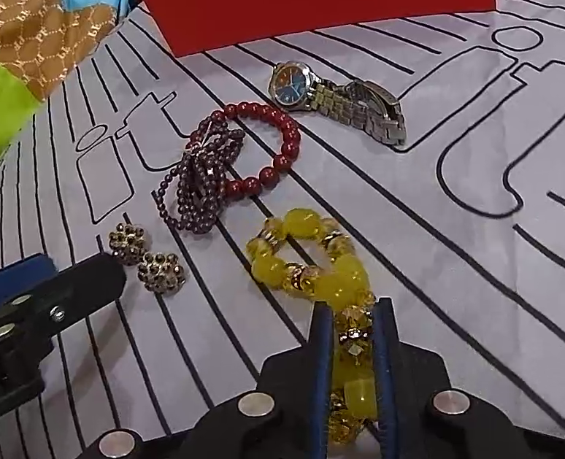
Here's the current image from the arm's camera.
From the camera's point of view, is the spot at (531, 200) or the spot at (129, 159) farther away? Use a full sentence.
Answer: For the spot at (129, 159) versus the spot at (531, 200), the deeper object is the spot at (129, 159).
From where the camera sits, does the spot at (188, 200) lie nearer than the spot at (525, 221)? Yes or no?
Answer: No
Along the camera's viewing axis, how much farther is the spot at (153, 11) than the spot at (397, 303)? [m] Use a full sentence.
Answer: The spot at (153, 11) sits deeper in the scene than the spot at (397, 303), by 0.152 metres.
